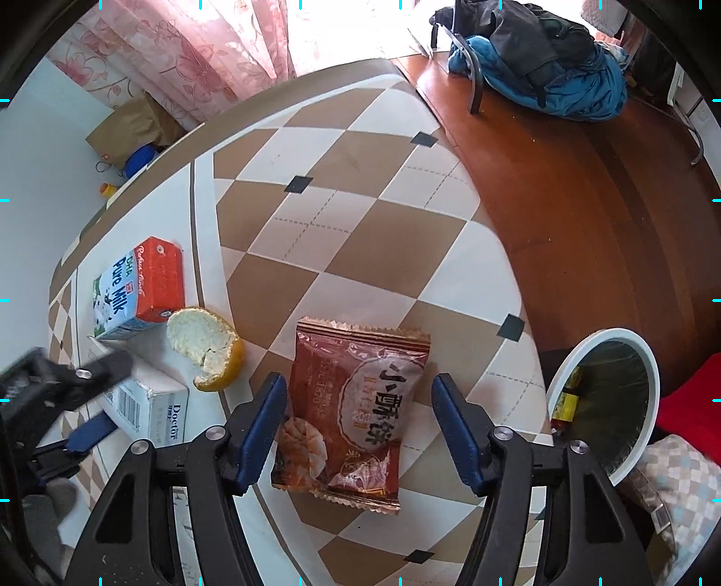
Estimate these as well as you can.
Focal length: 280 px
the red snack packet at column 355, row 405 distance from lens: 4.4 inches
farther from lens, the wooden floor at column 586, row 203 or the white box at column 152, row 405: The wooden floor
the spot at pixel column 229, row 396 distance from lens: 5.7 inches
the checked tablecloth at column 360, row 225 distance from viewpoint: 5.6 inches
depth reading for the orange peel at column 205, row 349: 5.5 inches
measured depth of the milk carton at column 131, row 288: 5.2 inches
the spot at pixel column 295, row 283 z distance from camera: 5.7 inches
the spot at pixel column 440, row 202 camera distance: 5.4 inches
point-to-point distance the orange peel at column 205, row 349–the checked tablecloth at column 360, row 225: 4.4 inches
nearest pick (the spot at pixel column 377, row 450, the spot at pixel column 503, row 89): The spot at pixel column 377, row 450
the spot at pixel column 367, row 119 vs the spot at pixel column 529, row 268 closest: The spot at pixel column 367, row 119
